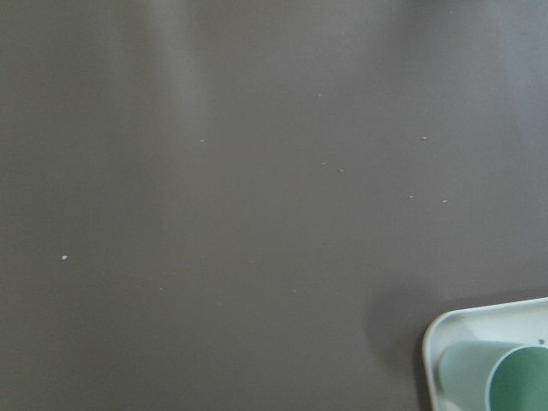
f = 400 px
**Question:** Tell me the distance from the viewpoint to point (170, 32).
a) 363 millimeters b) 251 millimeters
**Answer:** a

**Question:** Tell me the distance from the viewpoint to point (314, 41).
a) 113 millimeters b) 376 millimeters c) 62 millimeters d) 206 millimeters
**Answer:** b

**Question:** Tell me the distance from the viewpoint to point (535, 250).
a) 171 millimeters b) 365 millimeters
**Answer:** b

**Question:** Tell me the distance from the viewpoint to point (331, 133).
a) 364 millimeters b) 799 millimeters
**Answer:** a

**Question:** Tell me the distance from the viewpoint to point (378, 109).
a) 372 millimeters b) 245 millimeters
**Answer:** a

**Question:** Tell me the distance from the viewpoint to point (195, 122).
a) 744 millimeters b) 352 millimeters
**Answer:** b

